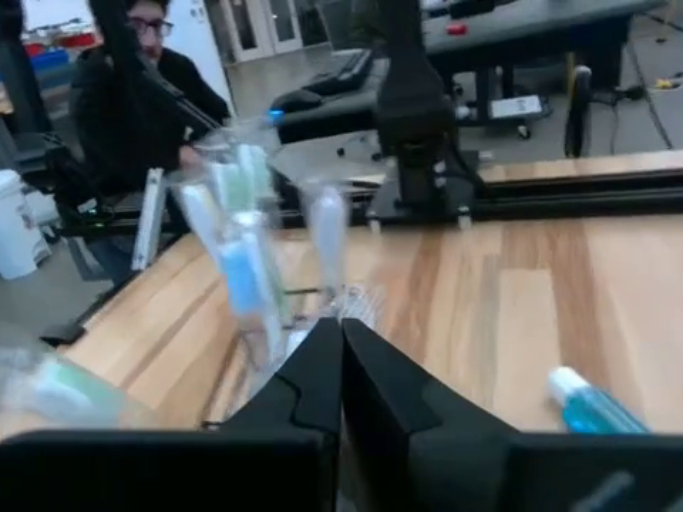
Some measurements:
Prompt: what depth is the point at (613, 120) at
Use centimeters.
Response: 315.2 cm.

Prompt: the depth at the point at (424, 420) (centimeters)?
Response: 6.2 cm.

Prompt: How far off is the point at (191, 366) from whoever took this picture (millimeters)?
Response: 421 mm.

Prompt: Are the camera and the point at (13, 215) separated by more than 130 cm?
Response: Yes.

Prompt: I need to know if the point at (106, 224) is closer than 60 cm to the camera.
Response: No.

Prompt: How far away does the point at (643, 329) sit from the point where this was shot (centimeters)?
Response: 37.1 cm.

